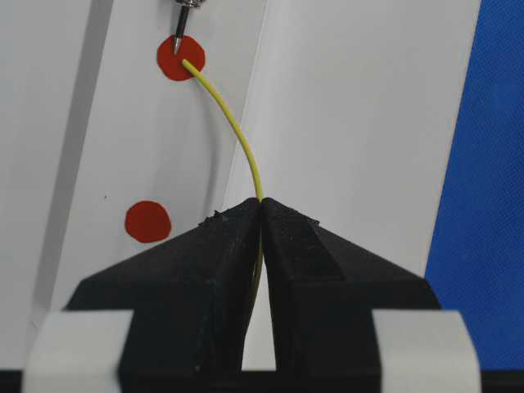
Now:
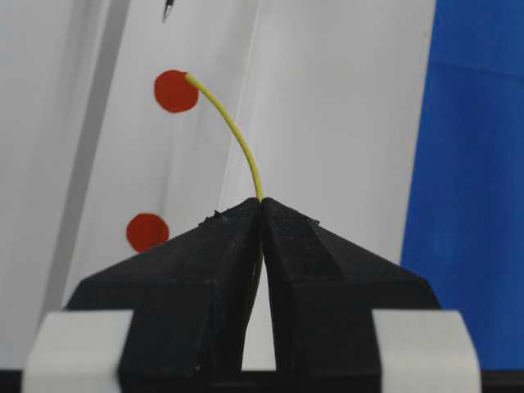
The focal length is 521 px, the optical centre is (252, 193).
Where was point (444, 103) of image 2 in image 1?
out of view
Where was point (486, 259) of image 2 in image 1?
out of view
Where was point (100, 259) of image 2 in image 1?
[127, 86]
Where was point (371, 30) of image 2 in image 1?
out of view
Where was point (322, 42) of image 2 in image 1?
out of view
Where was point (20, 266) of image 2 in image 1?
[39, 102]
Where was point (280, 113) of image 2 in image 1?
out of view
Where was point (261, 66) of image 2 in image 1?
out of view
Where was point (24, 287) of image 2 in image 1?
[43, 125]
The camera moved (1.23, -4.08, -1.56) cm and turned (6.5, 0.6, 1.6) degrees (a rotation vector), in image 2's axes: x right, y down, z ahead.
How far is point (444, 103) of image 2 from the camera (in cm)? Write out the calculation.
In image 1: out of view, so can't triangulate
Estimated depth ≈ 24.0 cm
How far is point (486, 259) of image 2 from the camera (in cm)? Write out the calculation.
In image 1: out of view, so can't triangulate
Estimated depth ≈ 23.8 cm
